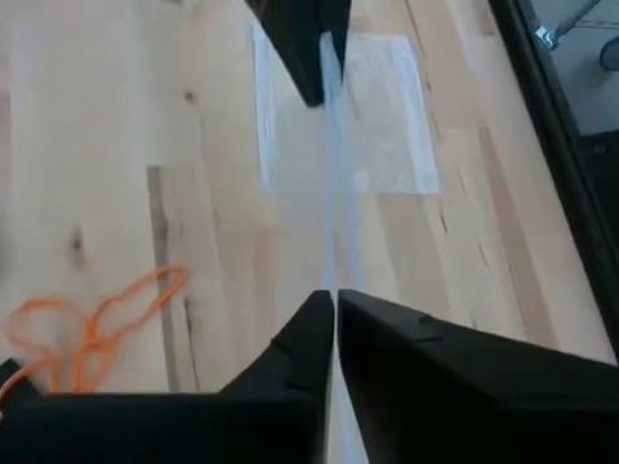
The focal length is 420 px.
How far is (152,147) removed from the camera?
0.308 meters

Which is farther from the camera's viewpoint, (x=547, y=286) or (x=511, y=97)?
(x=511, y=97)

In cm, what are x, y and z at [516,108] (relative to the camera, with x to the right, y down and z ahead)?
(20.1, -12.0, 41.3)

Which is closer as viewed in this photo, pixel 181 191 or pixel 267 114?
pixel 181 191

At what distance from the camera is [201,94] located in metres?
0.331

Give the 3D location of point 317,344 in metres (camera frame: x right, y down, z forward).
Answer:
(0.001, 0.019, 0.072)

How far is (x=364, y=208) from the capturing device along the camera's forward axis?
0.339m

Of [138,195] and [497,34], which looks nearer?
[138,195]

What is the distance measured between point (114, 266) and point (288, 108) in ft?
0.605

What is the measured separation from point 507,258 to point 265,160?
22.0cm

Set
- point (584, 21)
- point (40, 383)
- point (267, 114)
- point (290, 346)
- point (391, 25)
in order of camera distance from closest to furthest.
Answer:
point (290, 346), point (40, 383), point (267, 114), point (391, 25), point (584, 21)

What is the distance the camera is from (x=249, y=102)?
13.41 inches

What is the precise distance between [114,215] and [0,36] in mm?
168

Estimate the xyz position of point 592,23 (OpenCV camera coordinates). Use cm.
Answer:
(87.1, -64.3, 131.5)

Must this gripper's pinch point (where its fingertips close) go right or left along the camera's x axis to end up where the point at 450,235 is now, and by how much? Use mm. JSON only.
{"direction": "right", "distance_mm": 111}

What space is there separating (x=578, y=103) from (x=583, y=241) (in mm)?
1388

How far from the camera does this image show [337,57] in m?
0.128

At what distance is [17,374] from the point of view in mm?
238

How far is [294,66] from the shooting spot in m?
0.131

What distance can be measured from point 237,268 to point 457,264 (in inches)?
7.02

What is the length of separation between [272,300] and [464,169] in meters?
0.209

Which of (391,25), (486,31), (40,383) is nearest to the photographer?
(40,383)

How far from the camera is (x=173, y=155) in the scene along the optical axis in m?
0.311

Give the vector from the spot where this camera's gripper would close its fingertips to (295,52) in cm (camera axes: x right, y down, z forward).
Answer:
(-1.0, -7.4, 1.7)

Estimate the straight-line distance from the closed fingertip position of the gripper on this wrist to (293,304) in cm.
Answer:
19.6

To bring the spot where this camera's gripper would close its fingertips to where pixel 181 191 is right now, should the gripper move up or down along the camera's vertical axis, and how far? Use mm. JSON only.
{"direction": "up", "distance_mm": 49}

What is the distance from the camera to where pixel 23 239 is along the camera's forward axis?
0.268m
